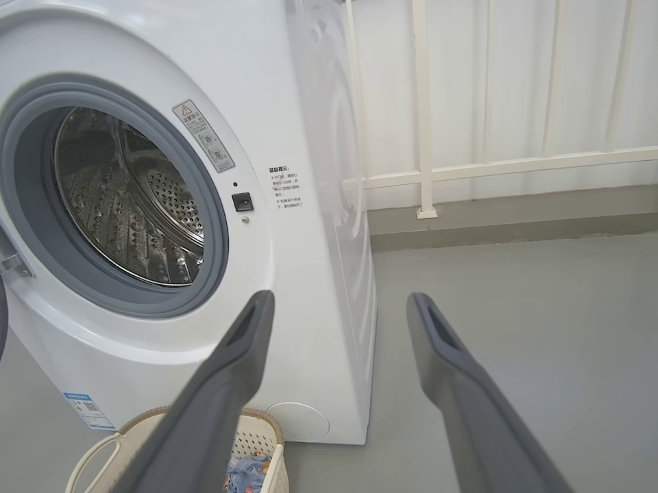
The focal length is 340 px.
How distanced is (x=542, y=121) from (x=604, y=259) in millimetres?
442

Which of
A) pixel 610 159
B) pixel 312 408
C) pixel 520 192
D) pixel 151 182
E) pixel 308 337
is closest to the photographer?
pixel 308 337

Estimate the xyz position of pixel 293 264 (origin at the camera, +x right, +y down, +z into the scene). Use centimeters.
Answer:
(-4.2, 2.2, 39.6)

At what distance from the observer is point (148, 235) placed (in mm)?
741

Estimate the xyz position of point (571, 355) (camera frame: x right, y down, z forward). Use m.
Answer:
(0.485, 0.219, 0.665)

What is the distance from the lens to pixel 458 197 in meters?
1.255

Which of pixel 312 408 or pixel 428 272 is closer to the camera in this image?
pixel 312 408

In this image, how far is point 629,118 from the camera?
0.957 meters

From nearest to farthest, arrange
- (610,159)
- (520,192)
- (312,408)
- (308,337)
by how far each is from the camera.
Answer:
(308,337)
(312,408)
(610,159)
(520,192)

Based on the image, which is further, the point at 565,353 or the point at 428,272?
the point at 428,272

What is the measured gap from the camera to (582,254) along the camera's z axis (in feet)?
3.206

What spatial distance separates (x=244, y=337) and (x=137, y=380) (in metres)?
0.599

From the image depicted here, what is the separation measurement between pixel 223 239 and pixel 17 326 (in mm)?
431

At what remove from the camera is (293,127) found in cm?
32.1

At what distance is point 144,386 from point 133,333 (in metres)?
0.106

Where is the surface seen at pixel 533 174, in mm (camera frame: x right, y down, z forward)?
(713, -249, 1172)

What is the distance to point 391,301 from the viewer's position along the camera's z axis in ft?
3.038

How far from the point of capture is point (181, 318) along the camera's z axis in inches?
19.70

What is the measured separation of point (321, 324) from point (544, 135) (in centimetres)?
97.0

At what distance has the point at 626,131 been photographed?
3.192 ft

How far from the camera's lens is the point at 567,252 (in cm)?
99.9

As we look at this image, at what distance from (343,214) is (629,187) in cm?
122.4

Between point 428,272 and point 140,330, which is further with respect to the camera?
point 428,272
